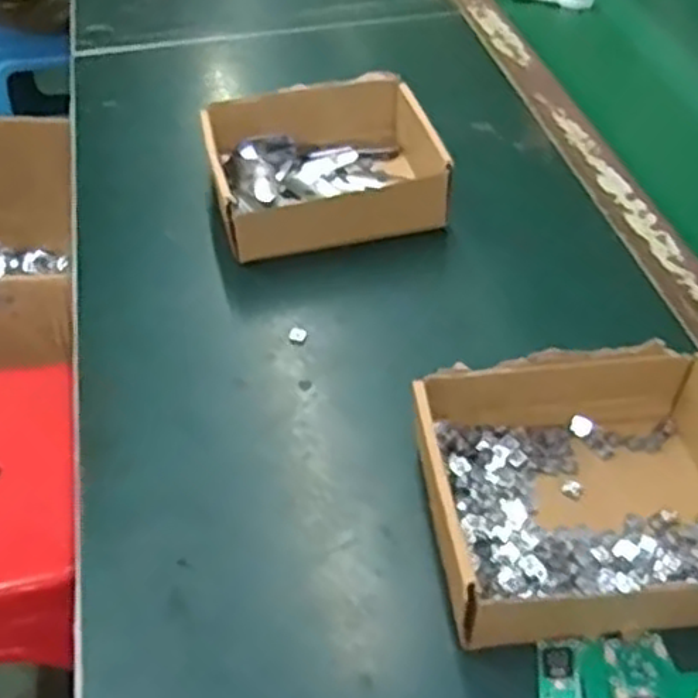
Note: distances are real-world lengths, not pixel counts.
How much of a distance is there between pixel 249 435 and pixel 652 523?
0.234 m

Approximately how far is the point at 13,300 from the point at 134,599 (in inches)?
34.62

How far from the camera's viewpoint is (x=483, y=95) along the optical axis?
2.483ft

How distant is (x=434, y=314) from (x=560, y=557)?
20.0 centimetres

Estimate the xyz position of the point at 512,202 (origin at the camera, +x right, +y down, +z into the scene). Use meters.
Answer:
(0.126, -0.113, 0.657)

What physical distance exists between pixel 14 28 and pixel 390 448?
4.290 feet

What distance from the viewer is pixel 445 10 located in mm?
880

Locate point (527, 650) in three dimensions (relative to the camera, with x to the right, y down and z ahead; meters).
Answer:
(0.087, 0.147, 0.411)

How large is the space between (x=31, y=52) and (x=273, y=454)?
4.196ft

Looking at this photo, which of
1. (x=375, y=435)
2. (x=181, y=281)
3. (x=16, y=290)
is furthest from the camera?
(x=16, y=290)

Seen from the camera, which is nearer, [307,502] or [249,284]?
[307,502]

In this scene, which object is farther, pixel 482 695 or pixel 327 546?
pixel 327 546

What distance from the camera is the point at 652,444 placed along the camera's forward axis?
1.619 feet

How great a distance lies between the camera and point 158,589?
0.437m

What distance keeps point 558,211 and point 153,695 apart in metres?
0.446

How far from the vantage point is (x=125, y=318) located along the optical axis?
0.580m

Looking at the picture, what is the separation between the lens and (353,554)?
44.9 centimetres

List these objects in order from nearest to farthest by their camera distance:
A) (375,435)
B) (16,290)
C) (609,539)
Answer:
(609,539) → (375,435) → (16,290)

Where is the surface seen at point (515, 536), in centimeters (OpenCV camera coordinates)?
(8.8, 9.9, 44.8)

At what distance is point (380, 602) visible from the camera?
431 millimetres

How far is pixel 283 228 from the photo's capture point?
59.9 centimetres

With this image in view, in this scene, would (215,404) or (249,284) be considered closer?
(215,404)

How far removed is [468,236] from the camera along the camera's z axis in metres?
0.634
